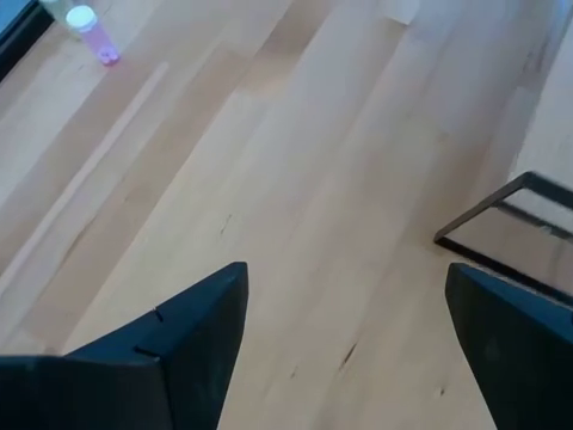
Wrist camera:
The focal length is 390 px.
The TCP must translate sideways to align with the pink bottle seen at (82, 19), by 242 millimetres left.
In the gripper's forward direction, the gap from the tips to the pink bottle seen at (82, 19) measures 336 millimetres.
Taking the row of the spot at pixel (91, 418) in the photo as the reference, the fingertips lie above it.
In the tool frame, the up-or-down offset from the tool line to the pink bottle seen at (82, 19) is 113 millimetres up.
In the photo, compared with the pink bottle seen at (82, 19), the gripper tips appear lower.
